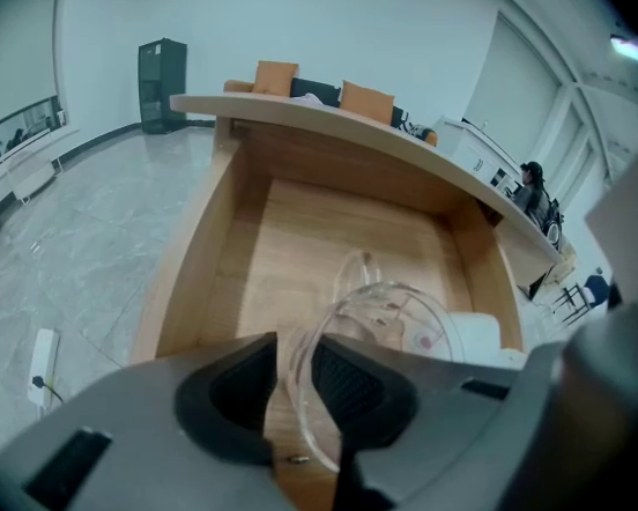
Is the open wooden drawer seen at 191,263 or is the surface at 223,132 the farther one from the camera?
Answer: Farther: the surface at 223,132
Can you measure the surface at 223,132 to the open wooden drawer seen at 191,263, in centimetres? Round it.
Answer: About 14 cm, straight-line.
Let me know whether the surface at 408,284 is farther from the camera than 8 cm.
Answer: Yes
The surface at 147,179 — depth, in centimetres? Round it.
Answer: Depth: 66 cm.
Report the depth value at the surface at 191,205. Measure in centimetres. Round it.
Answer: The camera is 9 cm from the surface at 191,205.
